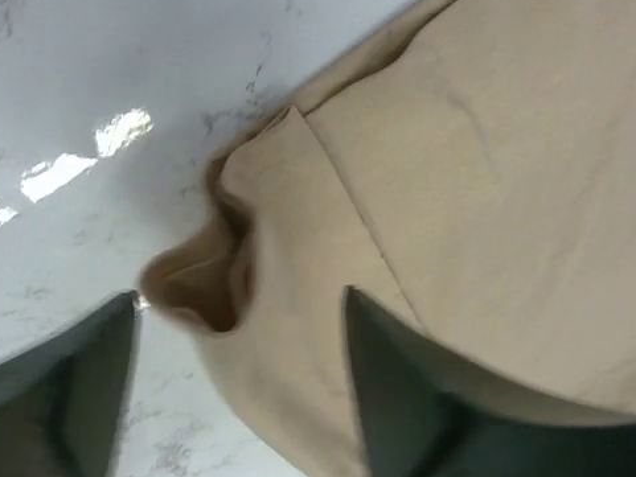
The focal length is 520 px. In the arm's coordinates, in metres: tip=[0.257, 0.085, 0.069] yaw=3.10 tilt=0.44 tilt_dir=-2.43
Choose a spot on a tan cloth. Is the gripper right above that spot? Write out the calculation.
Tan cloth: pixel (475, 183)
Spot straight below the gripper: (184, 198)
Gap right in the picture ≈ 0.135 m
Gap up in the picture ≈ -0.012 m, after correcting for the viewing angle (in raw pixels, the point is above the landing spot)
Picture right, in the arm's axes = (cos(yaw), sin(yaw)) = (cos(3.10), sin(3.10)) = (-0.999, 0.042)
Picture up, in the arm's axes = (-sin(yaw), cos(yaw)) = (-0.042, -0.999)
Move = gap right · picture right + gap up · picture up = 0.135 · (-0.999, 0.042) + (-0.012) · (-0.042, -0.999) = (-0.134, 0.018) m
Goal = tip + move = (0.257, 0.085) + (-0.134, 0.018) = (0.123, 0.103) m
Distance to move = √((-0.134)² + 0.018²) = 0.135 m
Lined up (within 0.02 m)? 0.135 ≥ 0.02, so no
